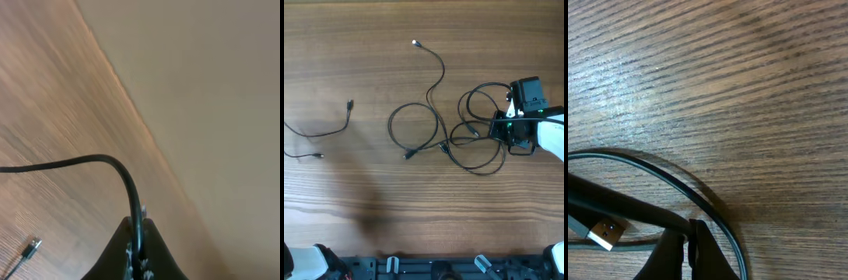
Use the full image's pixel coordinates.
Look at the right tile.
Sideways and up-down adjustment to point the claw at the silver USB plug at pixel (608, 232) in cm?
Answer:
left 3.6 centimeters / down 1.4 centimeters
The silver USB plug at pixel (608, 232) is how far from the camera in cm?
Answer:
approx. 11.2 centimeters
